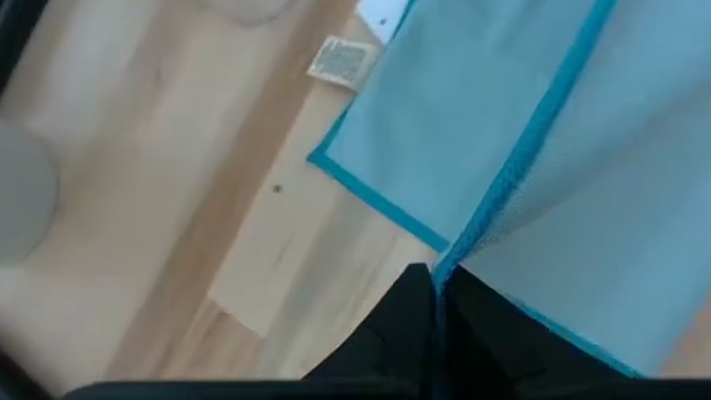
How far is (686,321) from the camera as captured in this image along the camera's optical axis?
18.9cm

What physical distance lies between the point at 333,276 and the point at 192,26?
0.589ft

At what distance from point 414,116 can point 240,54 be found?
11.5 cm

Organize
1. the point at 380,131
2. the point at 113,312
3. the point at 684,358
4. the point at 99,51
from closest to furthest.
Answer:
the point at 684,358 → the point at 380,131 → the point at 113,312 → the point at 99,51

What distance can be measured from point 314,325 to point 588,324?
0.426ft

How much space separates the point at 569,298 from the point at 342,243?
110 millimetres

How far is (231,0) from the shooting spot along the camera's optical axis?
11.63 inches

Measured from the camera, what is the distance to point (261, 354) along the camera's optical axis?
25.8 cm

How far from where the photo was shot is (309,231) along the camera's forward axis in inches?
10.10

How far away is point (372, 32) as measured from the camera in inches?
10.20

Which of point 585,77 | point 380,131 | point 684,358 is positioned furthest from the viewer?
point 380,131

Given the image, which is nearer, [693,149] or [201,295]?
[693,149]

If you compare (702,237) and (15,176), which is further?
(15,176)

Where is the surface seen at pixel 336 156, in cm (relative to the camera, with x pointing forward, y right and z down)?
(25.6, -0.9, -2.3)

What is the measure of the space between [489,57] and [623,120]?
6.9cm

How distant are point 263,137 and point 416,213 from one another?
9.9cm

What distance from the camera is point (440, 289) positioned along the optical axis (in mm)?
90

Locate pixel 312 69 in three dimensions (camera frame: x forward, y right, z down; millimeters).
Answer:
(269, -23, -72)

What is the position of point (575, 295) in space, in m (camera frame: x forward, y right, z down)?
(0.203, 0.095, 0.041)

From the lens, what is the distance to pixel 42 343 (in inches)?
12.31

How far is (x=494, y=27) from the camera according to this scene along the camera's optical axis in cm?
23.5

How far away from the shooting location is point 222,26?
295 millimetres
